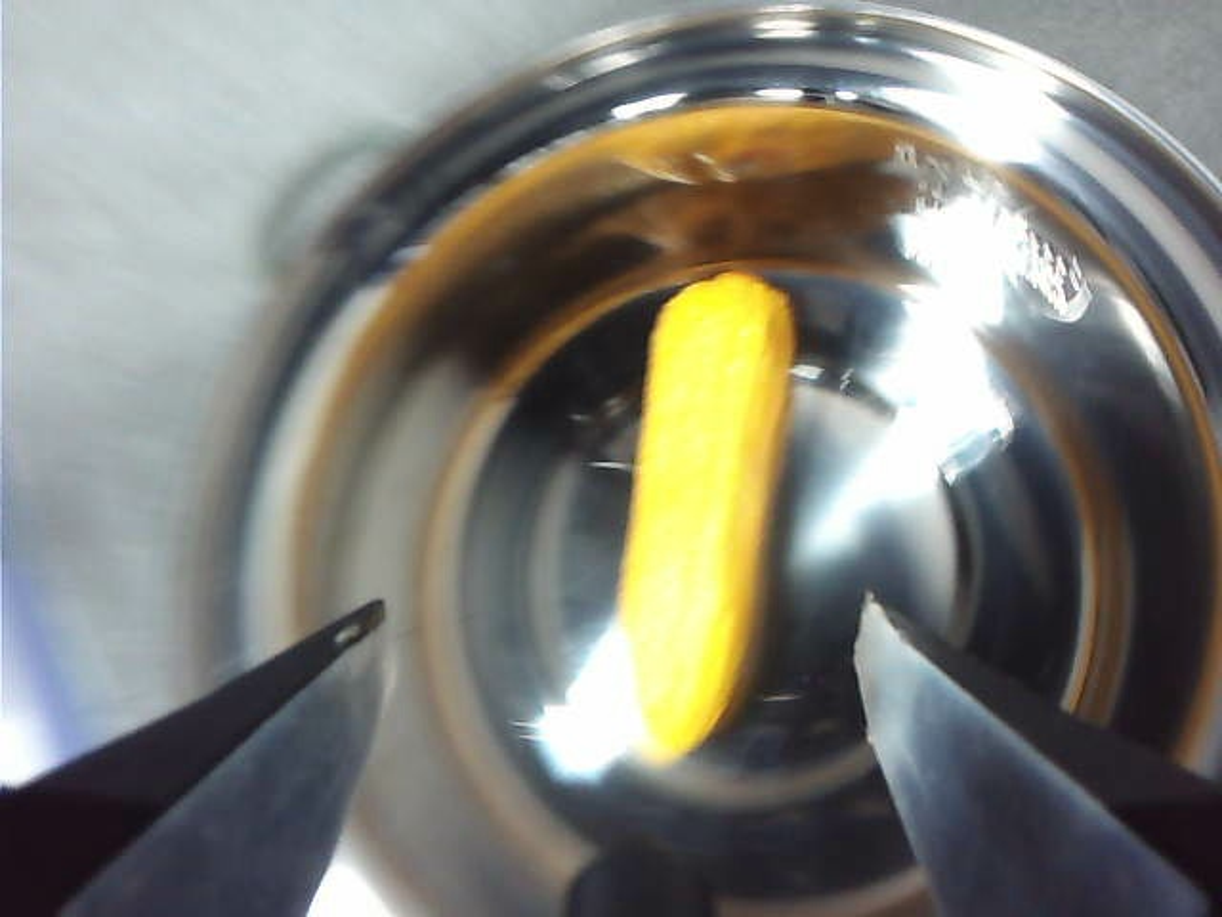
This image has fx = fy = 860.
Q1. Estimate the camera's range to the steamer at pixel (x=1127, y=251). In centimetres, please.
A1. 18.6 centimetres

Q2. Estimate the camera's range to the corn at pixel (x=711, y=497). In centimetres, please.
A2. 22.4 centimetres

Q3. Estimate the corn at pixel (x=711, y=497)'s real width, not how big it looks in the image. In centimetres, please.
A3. 4.1 centimetres

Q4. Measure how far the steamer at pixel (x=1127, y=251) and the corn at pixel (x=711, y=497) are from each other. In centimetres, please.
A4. 10.9 centimetres

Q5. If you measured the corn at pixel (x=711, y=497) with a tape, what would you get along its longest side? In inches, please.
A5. 5.1 inches

